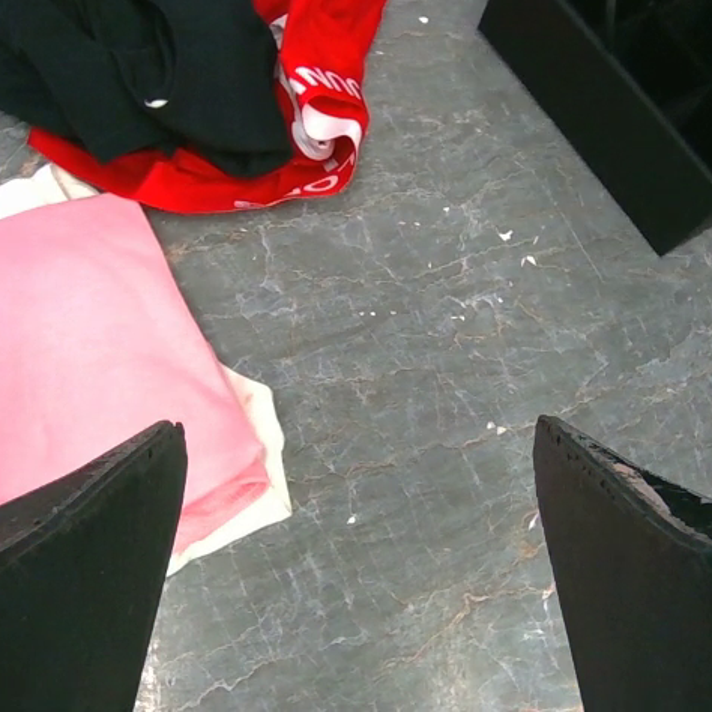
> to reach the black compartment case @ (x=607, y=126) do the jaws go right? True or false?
True.
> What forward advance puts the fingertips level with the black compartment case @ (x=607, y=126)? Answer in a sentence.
The approach-axis offset between the TCP and the black compartment case @ (x=607, y=126) is 0.34 metres.
